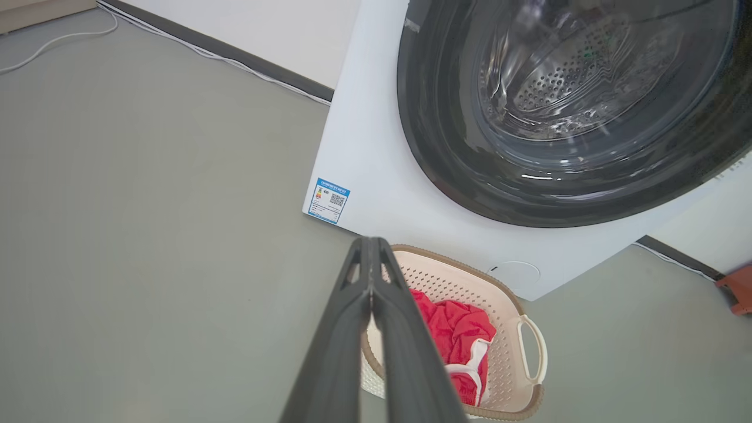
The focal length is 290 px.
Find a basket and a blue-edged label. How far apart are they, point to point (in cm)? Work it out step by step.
Basket: at (437, 275), depth ≈ 55.4 cm
Blue-edged label: at (330, 194), depth ≈ 58.6 cm
Gap across the image ≈ 26.4 cm
Depth gap = 58.6 - 55.4 = 3.2 cm
Straight-line distance = sqrt(gap across the image^2 + depth gap^2) = sqrt(26.4^2 + 3.2^2) = 26.6 cm
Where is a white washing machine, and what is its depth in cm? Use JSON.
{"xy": [539, 122], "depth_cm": 44.4}
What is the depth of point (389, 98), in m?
0.427
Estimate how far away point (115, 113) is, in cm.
67.5
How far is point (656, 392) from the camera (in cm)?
64.9
